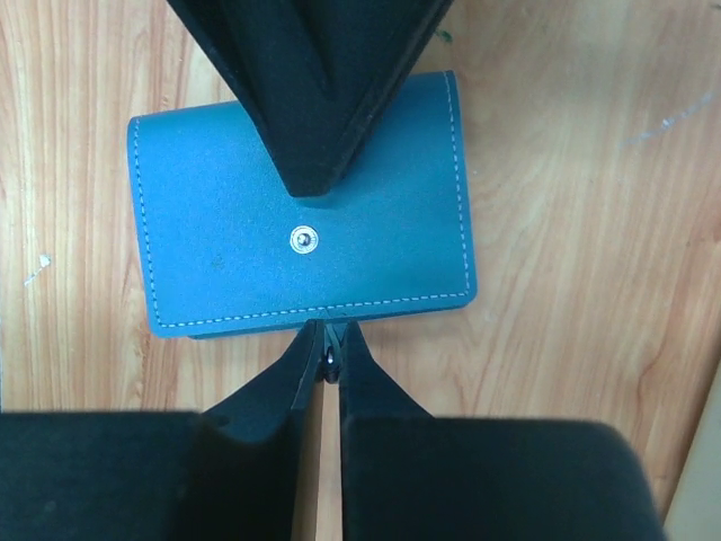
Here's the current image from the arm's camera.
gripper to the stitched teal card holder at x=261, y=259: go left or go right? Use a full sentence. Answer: Relative to my fingers, the stitched teal card holder is on my left.
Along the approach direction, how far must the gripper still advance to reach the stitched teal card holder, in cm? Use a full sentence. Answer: Along where the gripper points, the separation between its tips and the stitched teal card holder is 1.6 cm.
